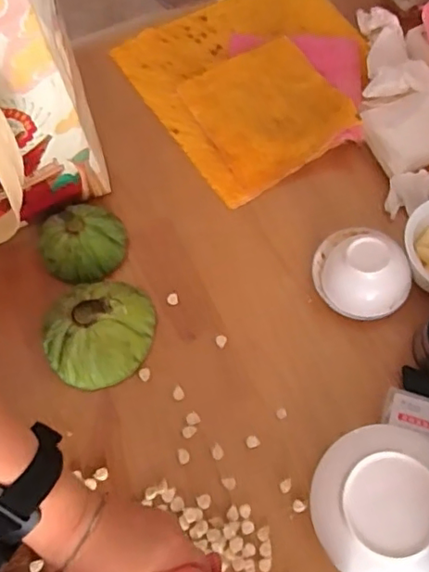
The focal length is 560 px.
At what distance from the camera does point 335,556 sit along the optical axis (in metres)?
0.419

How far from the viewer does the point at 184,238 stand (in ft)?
1.960

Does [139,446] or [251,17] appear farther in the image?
[251,17]

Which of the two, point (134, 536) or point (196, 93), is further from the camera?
point (196, 93)

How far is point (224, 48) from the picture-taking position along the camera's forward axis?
69.5 centimetres

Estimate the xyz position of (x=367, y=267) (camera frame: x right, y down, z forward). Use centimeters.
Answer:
(14.3, -1.7, 50.8)

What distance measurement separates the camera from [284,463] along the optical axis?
50.4 centimetres

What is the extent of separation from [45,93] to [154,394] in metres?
0.283

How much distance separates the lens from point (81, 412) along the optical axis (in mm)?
539

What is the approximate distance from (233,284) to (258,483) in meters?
0.196

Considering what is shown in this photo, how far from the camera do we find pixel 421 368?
0.517m

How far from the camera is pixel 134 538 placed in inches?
14.64

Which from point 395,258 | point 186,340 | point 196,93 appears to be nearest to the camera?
point 395,258

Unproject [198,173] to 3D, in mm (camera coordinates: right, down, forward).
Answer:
(-17, -126, 626)

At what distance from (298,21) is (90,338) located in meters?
0.490

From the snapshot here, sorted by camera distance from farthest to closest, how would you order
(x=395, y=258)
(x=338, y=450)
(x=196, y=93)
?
(x=196, y=93), (x=395, y=258), (x=338, y=450)

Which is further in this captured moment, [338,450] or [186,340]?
[186,340]

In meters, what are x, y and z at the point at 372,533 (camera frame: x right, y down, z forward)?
(0.119, 0.187, 0.413)

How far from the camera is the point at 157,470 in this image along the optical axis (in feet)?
1.673

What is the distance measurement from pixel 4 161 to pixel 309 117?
1.097 ft

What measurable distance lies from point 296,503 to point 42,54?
431mm

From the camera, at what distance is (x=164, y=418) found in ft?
1.728

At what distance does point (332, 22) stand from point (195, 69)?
0.191 m
